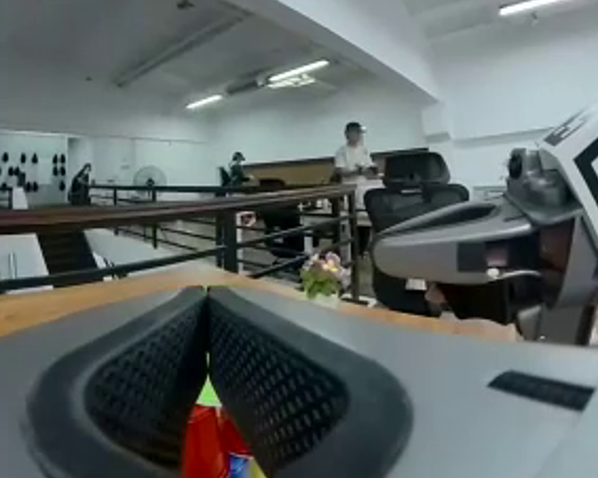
distance camera the spot at 444,221
a: 0.56 metres
b: 0.26 metres

b

Estimate depth: the spot at 36,113.
a: 2.18 metres
b: 3.99 metres

b

Please report the distance between the lens and the spot at 372,28.
a: 7.86 metres
b: 13.45 metres
c: 2.69 metres
d: 4.60 metres

c

What distance separates the spot at 313,68 from the camera?
a: 2.19 metres
b: 4.72 metres

b

How much distance separates the camera from the spot at 478,187?
a: 5.02 metres
b: 3.37 metres

a

which is deeper the spot at 434,326 or the spot at 301,106
a: the spot at 434,326
b: the spot at 301,106

b

I want to know how far the spot at 372,28 is from the spot at 36,113.
a: 5.47 metres
b: 3.71 metres
c: 8.07 metres
d: 11.92 metres

a

